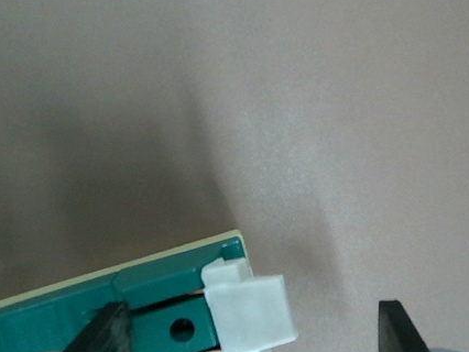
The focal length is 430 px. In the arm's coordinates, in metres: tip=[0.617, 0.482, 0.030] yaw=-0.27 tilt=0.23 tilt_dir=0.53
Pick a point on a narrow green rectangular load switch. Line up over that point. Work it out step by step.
Narrow green rectangular load switch: pixel (183, 292)
Spot straight below the gripper: (254, 317)
Offset right in the picture: about -0.026 m
Offset up in the picture: about 0.012 m
Picture right, in the arm's axes = (cos(yaw), sin(yaw)) = (cos(-0.27), sin(-0.27)) = (0.964, -0.267)
Picture up, in the arm's axes = (-sin(yaw), cos(yaw)) = (0.267, 0.964)
Move = offset right * picture right + offset up * picture up = -0.026 * (0.964, -0.267) + 0.012 * (0.267, 0.964) = (-0.022, 0.019) m
Target = tip + move = (0.617, 0.482) + (-0.022, 0.019) = (0.595, 0.501) m
Length of the move = sqrt((-0.022)^2 + 0.019^2) = 0.029 m
Already lined up (within 0.02 m)? 0.029 >= 0.02, so no
